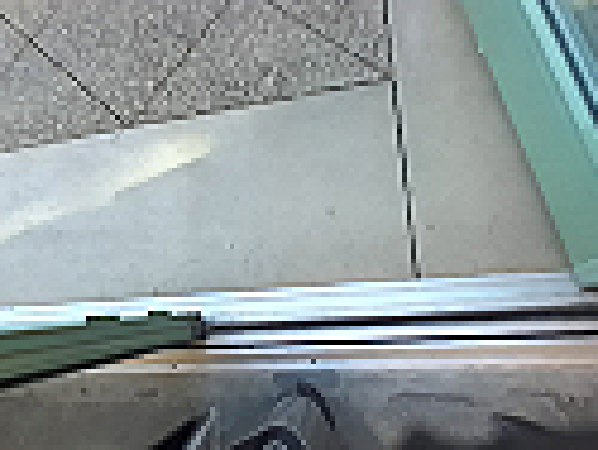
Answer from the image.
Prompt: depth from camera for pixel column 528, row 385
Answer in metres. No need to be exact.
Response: The camera is 0.97 m from pixel column 528, row 385.

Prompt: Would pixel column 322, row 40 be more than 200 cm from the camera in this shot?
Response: No

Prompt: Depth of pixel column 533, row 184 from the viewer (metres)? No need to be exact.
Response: It's about 1.02 m away.

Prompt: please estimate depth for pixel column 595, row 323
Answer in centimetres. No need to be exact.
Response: Looks like 91 cm.

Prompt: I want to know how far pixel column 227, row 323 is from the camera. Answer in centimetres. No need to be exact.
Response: Pixel column 227, row 323 sits about 114 cm away.

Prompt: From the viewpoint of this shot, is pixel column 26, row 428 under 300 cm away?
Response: Yes

